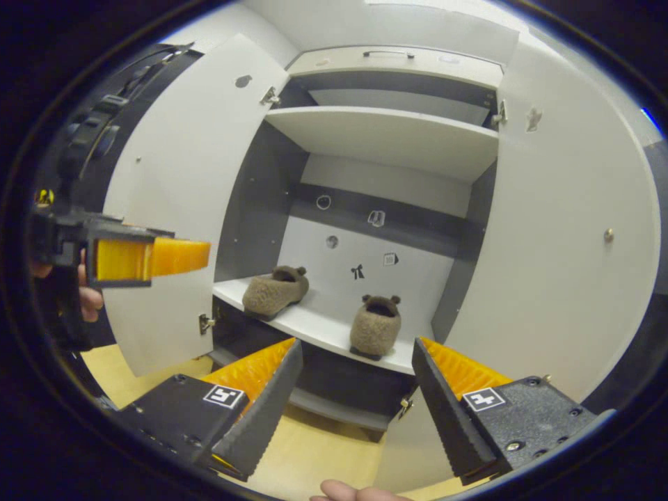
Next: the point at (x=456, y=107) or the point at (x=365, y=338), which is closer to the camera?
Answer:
the point at (x=365, y=338)
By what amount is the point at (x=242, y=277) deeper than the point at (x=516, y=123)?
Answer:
36.8 cm
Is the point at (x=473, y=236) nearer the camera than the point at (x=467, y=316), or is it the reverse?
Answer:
the point at (x=467, y=316)
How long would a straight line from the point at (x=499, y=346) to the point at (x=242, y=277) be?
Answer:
55.8 cm
